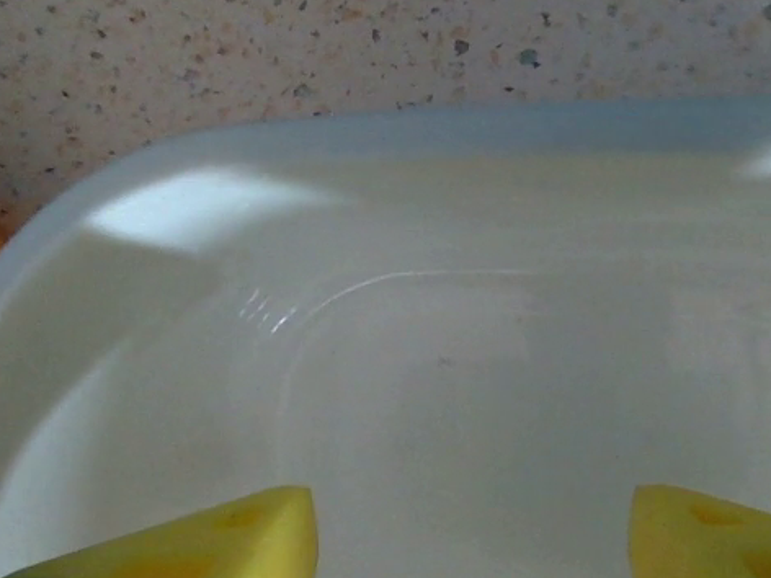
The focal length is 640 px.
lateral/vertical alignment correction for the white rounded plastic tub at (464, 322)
left 0.0 in / up 0.3 in
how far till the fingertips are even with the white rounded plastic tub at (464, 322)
about 1.7 in
